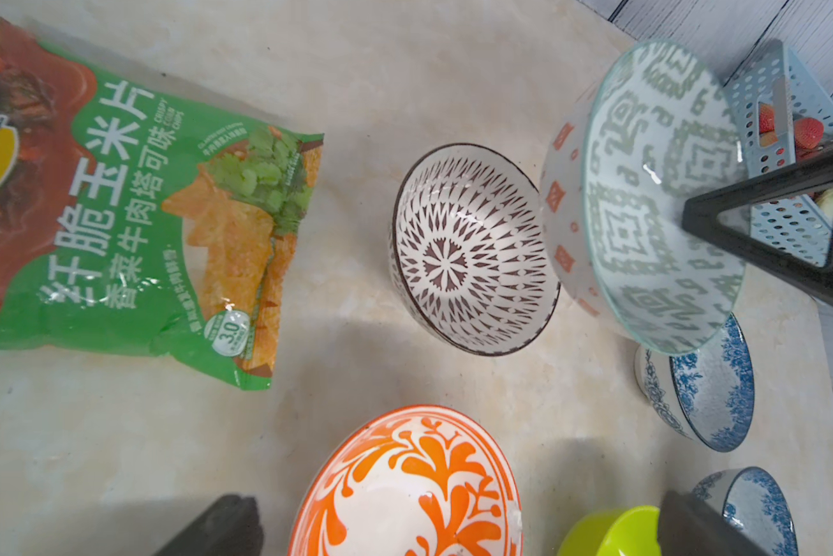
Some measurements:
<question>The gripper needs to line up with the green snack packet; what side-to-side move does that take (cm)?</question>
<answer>13.9 centimetres left</answer>
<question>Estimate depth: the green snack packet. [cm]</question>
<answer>~16.0 centimetres</answer>
